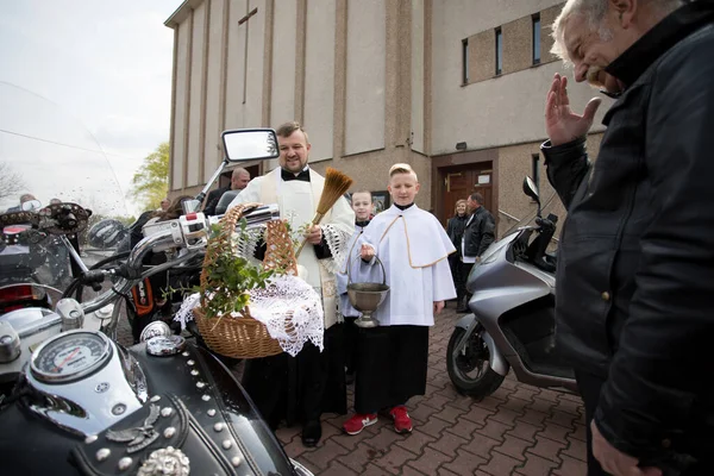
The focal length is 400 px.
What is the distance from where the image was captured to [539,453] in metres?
2.60

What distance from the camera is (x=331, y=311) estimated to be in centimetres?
279

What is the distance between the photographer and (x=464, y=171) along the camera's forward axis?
973 cm

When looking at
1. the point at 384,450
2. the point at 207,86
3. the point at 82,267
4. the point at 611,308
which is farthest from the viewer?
the point at 207,86

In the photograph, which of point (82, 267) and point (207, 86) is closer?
point (82, 267)

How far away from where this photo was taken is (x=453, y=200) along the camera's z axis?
9984 millimetres

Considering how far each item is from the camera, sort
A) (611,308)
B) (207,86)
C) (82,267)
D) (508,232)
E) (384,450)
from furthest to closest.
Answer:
(207,86) → (508,232) → (384,450) → (82,267) → (611,308)

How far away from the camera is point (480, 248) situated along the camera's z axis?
265 inches

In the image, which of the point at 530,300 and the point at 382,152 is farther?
the point at 382,152

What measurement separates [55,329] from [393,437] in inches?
89.9

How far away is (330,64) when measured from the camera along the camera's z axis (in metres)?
11.4

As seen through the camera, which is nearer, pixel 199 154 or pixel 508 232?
pixel 508 232

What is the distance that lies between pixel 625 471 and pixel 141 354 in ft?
4.07

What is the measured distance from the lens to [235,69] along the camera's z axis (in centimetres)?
1552

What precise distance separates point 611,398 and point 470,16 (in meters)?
10.6

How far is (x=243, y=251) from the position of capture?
1805 mm

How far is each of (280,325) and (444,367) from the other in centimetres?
339

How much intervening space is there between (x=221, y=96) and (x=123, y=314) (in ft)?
39.9

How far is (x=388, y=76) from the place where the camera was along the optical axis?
31.8ft

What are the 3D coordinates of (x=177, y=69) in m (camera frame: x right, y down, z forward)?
(-8.93, -8.40, 19.77)

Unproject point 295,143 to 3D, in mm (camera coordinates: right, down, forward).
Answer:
(-426, -657, 2754)

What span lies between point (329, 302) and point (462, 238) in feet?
16.0

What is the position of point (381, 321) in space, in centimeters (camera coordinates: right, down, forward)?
(18, 63, 299)
